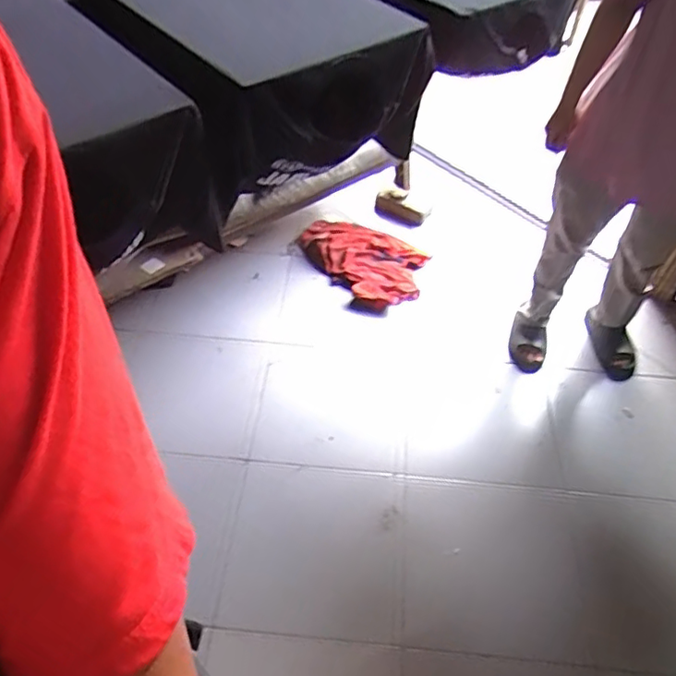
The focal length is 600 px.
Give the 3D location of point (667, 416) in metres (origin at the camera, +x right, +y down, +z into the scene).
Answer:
(0.891, 0.214, 1.625)

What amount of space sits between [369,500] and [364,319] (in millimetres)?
622

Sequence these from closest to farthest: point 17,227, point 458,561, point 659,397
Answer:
point 17,227 < point 458,561 < point 659,397

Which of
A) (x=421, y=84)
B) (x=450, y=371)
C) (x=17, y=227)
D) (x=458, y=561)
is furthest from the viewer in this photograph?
(x=450, y=371)

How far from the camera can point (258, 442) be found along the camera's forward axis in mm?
1579

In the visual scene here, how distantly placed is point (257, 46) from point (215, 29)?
11.5 centimetres

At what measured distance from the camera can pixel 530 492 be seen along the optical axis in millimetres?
1414

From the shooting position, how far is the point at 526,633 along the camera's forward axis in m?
1.254

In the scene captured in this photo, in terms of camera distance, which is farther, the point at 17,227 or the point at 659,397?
the point at 659,397

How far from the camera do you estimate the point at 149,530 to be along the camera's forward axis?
26.6cm

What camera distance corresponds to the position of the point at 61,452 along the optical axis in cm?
21.8

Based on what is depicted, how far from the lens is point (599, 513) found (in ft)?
4.509

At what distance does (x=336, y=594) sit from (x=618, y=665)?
59.0 centimetres

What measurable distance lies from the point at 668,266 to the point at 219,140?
4.607 ft

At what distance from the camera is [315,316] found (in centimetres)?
194.0

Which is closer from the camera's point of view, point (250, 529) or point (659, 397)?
point (250, 529)

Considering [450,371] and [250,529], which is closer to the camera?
[250,529]

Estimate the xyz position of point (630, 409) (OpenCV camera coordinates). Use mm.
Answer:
(803, 197, 1649)

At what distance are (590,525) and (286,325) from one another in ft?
3.515

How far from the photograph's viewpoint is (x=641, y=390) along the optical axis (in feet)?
5.461

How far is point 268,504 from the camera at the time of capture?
144.7 cm

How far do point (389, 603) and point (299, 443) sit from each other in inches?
17.51

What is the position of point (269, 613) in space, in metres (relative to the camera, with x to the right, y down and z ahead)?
(-0.150, 0.601, 1.308)
